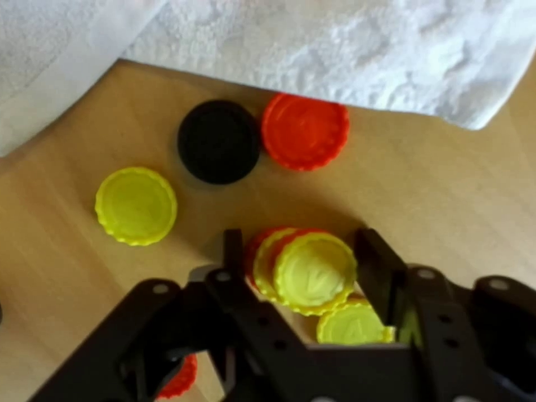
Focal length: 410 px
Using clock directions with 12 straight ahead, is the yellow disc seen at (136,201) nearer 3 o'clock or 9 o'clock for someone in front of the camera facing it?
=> 3 o'clock
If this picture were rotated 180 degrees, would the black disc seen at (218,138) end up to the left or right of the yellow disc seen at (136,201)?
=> left
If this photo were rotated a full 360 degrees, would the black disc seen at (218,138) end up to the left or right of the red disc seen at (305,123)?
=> left
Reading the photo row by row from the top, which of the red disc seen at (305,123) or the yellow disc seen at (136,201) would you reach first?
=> the red disc
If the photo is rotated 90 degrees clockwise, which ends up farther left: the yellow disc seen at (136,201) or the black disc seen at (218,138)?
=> the yellow disc
